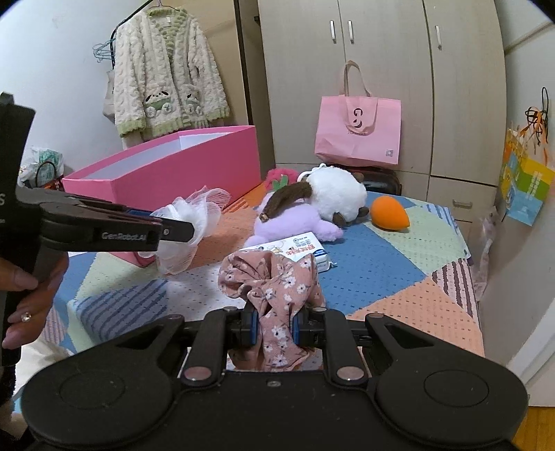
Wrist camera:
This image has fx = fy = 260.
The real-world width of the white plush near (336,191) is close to 77 mm.
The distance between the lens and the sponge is 289 mm.
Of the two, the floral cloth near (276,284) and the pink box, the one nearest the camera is the floral cloth.
